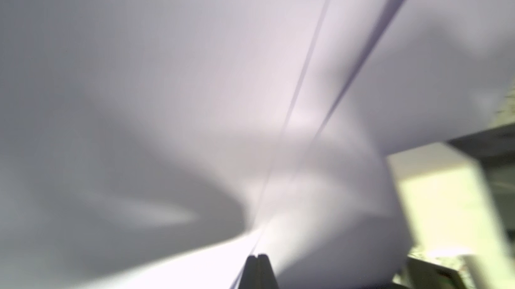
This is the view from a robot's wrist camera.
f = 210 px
### For alignment with the paper at 149,88, how much vertical motion in the tool frame does the gripper need?
[A] down: 0.07 m
[B] up: 0.07 m
B

### What's the distance from my viewpoint to the paper at 149,88?
[A] 0.06 m
[B] 0.12 m
[C] 0.21 m
A

### Lateral shift needed to align the end effector with the paper at 149,88?
[A] left: 0.03 m
[B] right: 0.03 m
A

